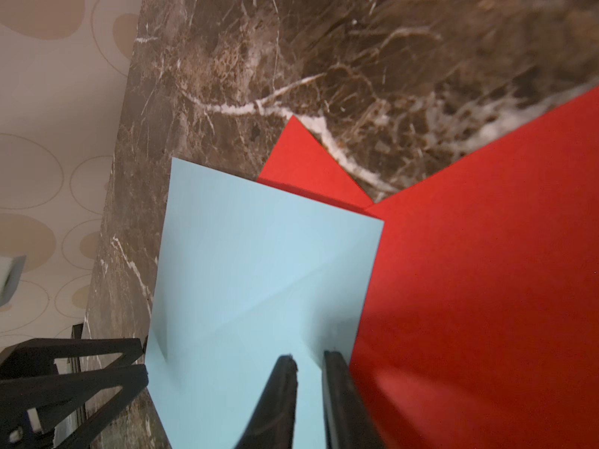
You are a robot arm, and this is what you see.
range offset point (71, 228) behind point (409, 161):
359 millimetres
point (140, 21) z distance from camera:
309 millimetres
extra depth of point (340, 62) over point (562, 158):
46 millimetres
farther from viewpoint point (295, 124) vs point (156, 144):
Point (156, 144)
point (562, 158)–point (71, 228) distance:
591 millimetres
